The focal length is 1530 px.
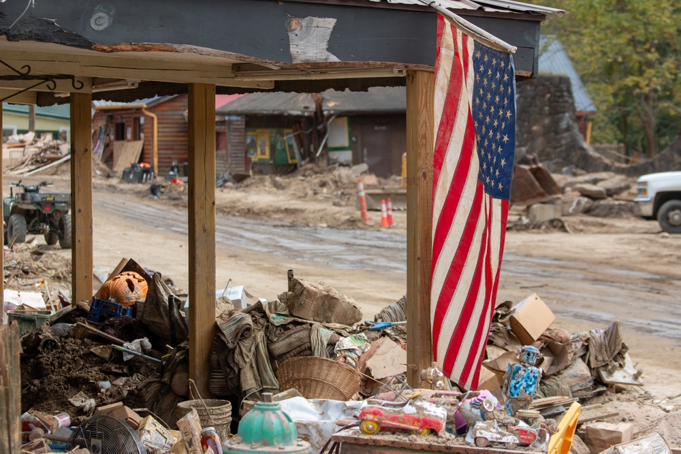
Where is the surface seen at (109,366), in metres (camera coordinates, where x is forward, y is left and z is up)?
(14.09, 2.12, -1.28)

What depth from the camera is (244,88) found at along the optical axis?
15.7 m

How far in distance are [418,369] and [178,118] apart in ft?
230

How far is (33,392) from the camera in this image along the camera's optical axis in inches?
523

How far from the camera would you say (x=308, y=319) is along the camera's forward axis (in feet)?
45.5

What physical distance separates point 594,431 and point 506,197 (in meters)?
2.15

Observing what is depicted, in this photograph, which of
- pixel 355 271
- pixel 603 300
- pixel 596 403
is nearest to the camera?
pixel 596 403

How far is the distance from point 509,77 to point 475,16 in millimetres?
546

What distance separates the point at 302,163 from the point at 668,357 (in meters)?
58.3

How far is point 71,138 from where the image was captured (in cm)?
1650

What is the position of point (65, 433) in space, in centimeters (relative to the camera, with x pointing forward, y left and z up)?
(1062, 190, -144)

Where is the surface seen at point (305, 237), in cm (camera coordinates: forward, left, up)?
(4184, 96, -28)

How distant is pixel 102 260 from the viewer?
3045cm

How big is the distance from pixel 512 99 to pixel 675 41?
60.3 meters

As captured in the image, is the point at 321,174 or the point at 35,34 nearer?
the point at 35,34

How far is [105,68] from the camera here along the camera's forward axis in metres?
11.8

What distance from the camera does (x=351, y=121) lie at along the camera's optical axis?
75.1m

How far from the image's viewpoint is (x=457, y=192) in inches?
391

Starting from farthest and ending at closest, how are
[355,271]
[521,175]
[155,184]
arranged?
[155,184], [521,175], [355,271]

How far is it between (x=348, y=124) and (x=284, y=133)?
3.66 m

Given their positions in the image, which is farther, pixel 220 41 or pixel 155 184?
pixel 155 184

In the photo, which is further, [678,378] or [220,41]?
[678,378]

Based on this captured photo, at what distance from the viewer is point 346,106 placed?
7287 cm
